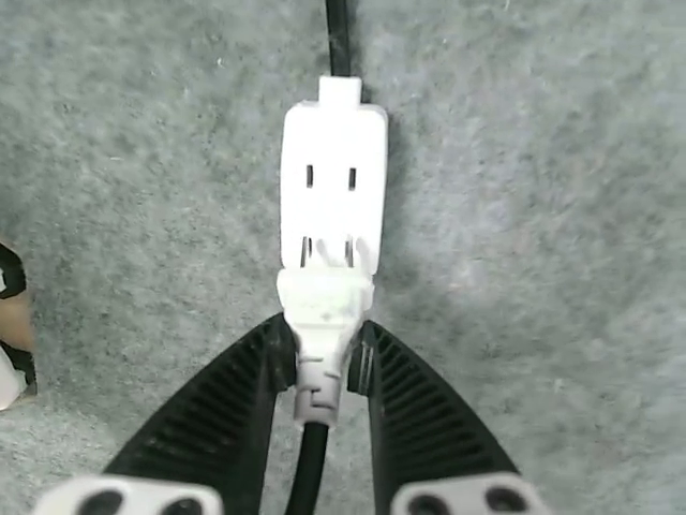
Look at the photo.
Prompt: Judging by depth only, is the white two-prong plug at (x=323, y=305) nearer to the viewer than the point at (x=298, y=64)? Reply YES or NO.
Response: YES

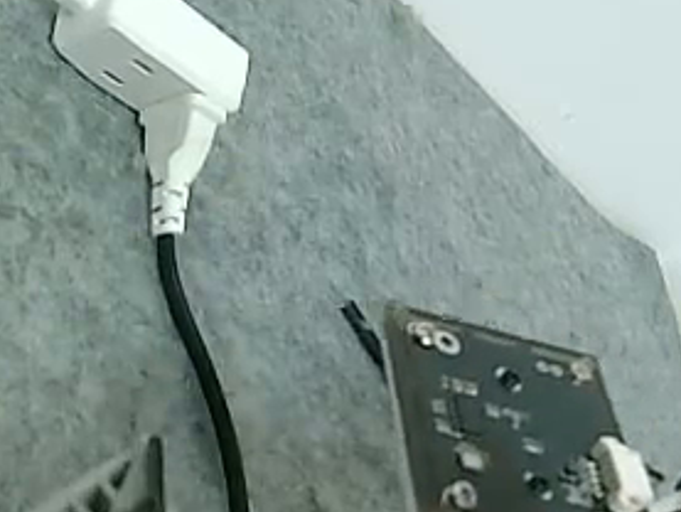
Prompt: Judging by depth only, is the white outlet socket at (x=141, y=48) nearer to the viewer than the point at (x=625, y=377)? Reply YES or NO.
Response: YES

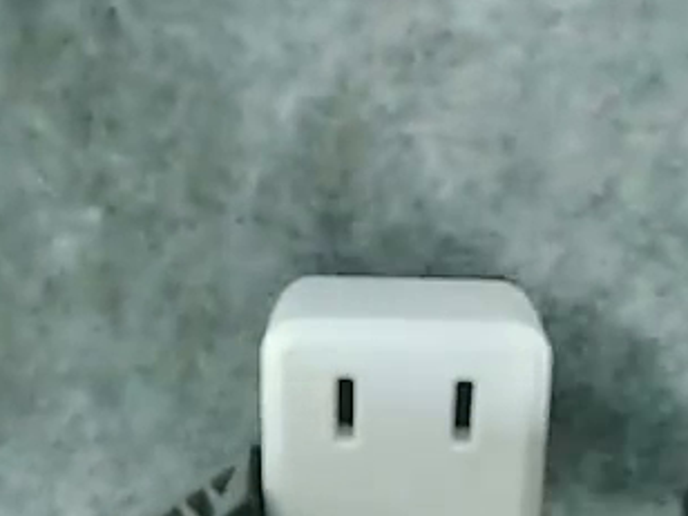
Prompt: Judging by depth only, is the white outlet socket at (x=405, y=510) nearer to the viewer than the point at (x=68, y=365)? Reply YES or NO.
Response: YES

